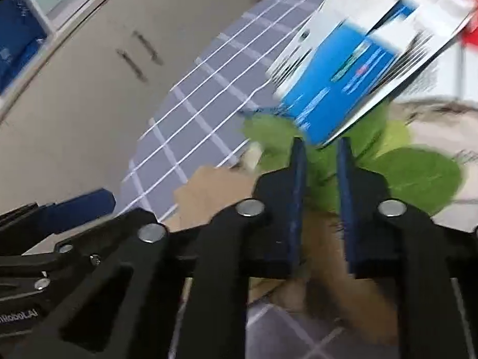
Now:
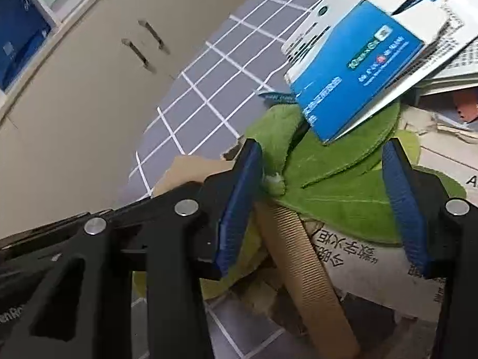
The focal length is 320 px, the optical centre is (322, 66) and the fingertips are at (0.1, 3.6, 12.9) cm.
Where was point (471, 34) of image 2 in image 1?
[437, 45]
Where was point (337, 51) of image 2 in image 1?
[321, 67]
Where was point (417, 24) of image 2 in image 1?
[392, 38]
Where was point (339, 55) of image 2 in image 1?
[323, 70]
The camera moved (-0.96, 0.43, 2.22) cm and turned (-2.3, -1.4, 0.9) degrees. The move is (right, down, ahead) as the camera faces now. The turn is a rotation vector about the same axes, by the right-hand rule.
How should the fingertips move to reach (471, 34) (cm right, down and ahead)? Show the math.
In image 1: (437, 45)
Lens distortion: too large to triangulate
Depth ≈ 12.9 cm
Right of the camera ≈ 6.5 cm
Down from the camera ≈ -1.4 cm
Offset = (right, down, depth) - fingertips = (6.5, -1.4, 12.9) - (0.1, 3.6, 12.9) = (6.4, -5.0, 0.0) cm
Is that point where the fingertips would close? no
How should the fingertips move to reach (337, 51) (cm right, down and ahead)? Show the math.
In image 1: (321, 67)
Lens distortion: small
Corrected for the turn = (321, 67) rotated by (2.3, 1.4, -0.9) degrees = (329, 54)
Disparity in x = 329 - 337 = -8 px, too small to triangulate
Depth ≈ 14.4 cm
Right of the camera = (x - centre x) * depth / focal length = (337 - 322) * 14.4 / 320 = 0.7 cm
Down from the camera = (y - centre y) * depth / focal length = (51 - 66) * 14.4 / 320 = -0.7 cm
Offset = (right, down, depth) - fingertips = (0.7, -0.7, 14.4) - (0.1, 3.6, 12.9) = (0.6, -4.3, 1.5) cm
Is that point where the fingertips would close? no
